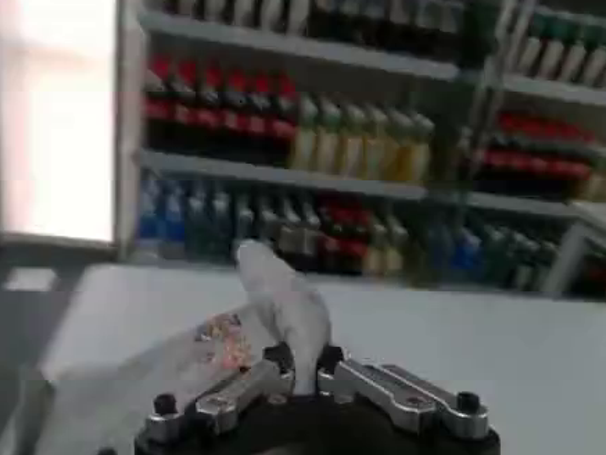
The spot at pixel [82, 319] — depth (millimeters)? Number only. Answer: 479
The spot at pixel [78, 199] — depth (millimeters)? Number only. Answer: 1944
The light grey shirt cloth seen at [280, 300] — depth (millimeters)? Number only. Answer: 244
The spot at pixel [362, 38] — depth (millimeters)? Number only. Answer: 1329
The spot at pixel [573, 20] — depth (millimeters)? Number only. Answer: 1388
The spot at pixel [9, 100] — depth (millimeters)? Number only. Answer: 1746
